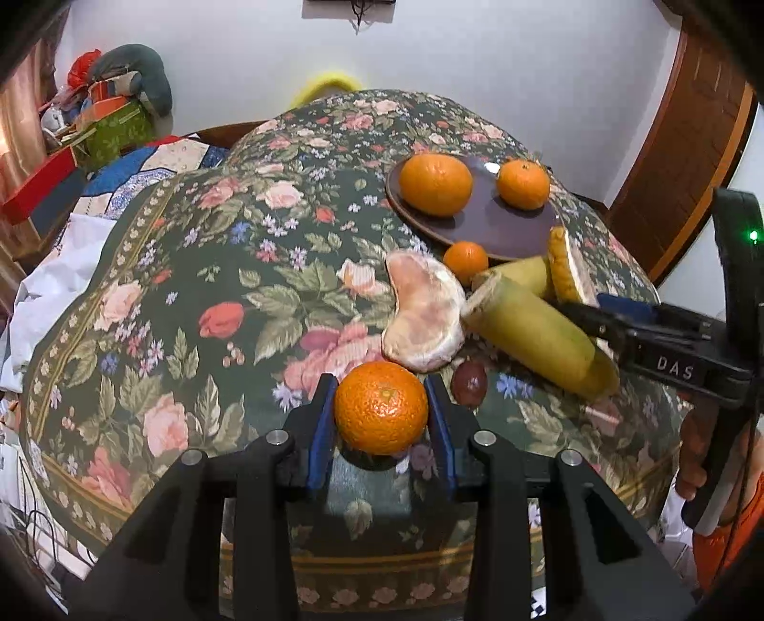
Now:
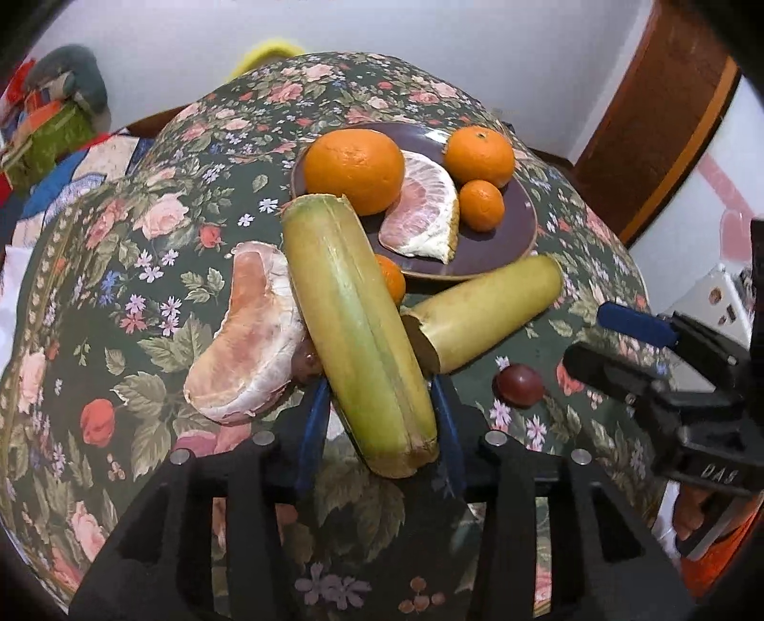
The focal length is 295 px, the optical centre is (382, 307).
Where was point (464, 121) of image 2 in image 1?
[509, 159]
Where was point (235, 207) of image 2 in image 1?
[343, 198]
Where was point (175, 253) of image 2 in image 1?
[296, 222]
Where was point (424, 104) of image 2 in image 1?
[476, 143]
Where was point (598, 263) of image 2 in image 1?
[616, 275]
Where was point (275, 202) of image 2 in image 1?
[375, 198]
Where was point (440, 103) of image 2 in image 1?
[489, 143]
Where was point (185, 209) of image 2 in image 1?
[300, 194]
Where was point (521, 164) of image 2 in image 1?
[556, 195]
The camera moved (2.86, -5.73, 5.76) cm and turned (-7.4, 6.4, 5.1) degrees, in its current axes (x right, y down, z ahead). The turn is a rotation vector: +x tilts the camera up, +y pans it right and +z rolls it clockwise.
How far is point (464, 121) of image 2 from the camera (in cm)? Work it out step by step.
Match in image 1: (509, 159)
Lens distortion: too large to triangulate
Depth by eye ≈ 39.2 cm
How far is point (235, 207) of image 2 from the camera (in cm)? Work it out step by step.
Match in image 1: (343, 198)
Lens distortion: too large to triangulate
Depth by eye ≈ 17.6 cm
